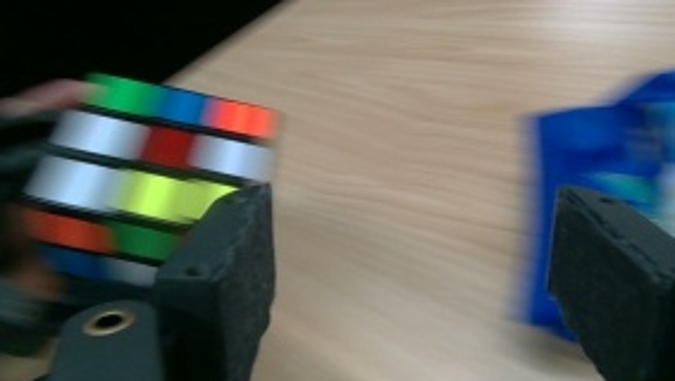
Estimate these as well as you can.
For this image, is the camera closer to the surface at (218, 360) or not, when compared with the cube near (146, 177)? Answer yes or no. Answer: Yes.
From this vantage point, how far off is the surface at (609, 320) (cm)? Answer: 7.8 centimeters.
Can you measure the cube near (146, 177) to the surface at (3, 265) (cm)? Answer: 8.5 centimeters.
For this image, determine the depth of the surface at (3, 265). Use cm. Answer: 21.2 centimeters.
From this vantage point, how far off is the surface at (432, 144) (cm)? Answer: 32.3 centimeters.
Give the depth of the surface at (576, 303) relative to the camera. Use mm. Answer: 88 millimeters.
